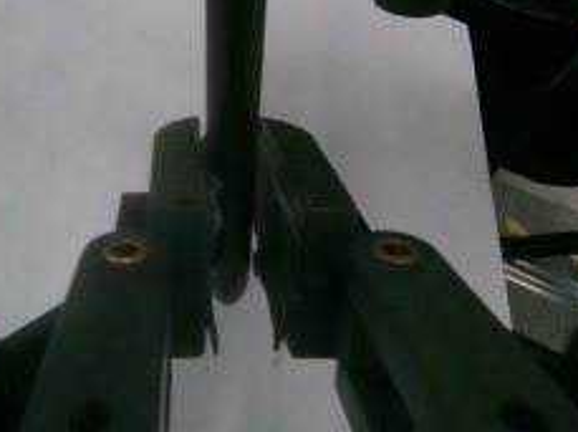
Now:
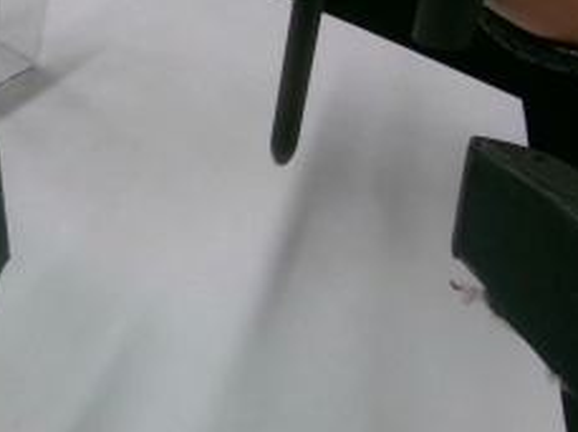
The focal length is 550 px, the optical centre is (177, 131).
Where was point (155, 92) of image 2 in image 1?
[50, 34]
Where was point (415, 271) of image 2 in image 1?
hidden
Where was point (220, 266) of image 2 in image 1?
hidden
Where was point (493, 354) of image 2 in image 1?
hidden
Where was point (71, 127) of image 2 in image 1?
out of view
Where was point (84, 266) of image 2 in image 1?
out of view
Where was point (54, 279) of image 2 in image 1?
out of view
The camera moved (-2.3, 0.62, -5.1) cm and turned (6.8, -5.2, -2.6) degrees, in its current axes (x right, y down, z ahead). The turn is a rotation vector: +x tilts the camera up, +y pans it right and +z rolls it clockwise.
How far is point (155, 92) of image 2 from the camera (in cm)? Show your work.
In image 1: (50, 34)
Lens distortion: small
Without the rotation = (50, 34) rotated by (-6.8, 5.2, 2.6) degrees = (106, 97)
Parallax in x = 106 - 155 = -49 px
Pixels from centre = 106 - 177 = -71 px
Depth = (focal length * move right - pixels from centre * move ahead) / parallax = (550 * (-2.3) - (-71) * (-5.1)) / (-49) = (-1265 - 362.1) / (-49) = -1627.1 / (-49) = 33.2 cm
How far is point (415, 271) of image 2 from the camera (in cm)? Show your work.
In image 1: hidden, so can't triangulate
Depth ~ 26.4 cm
